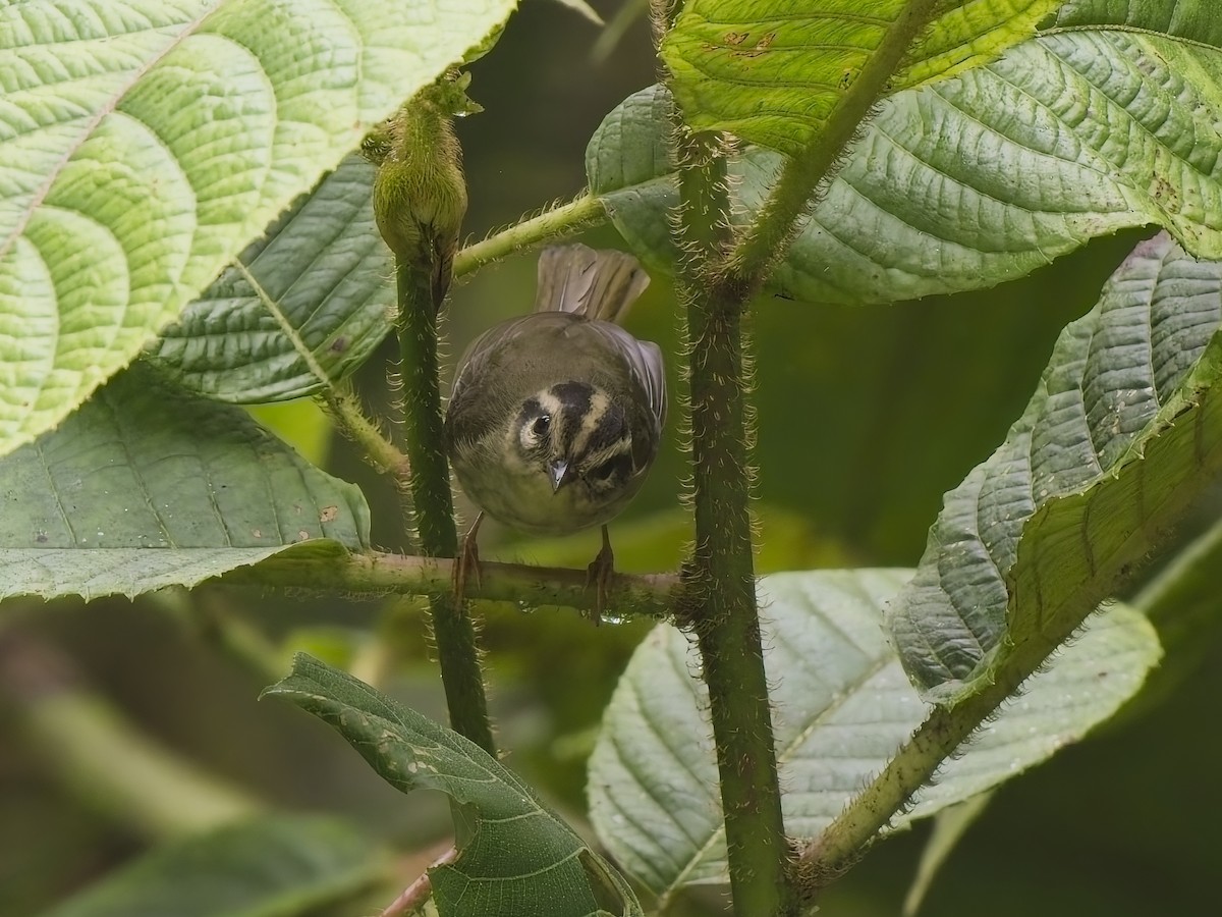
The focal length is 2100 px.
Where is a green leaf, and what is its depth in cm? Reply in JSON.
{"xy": [824, 721], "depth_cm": 45.8}
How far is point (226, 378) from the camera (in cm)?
38.9
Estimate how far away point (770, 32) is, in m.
0.318
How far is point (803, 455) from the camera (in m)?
0.671
